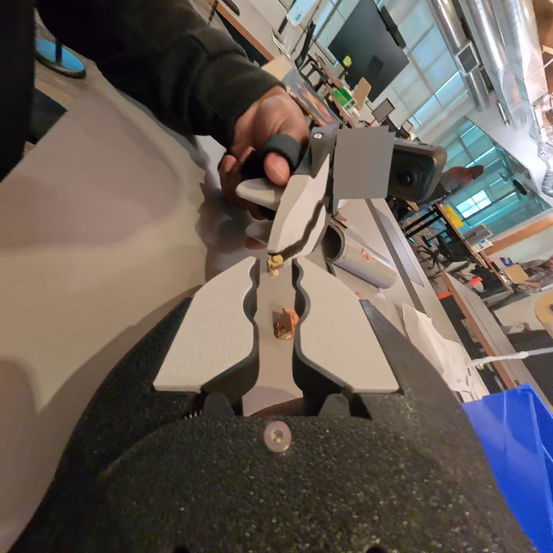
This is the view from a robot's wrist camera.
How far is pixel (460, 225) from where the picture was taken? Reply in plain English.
Approximately 3.978 metres.
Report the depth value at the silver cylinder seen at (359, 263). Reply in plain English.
The camera is 0.331 metres from the silver cylinder seen at (359, 263).
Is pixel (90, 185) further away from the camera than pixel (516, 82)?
Nope.
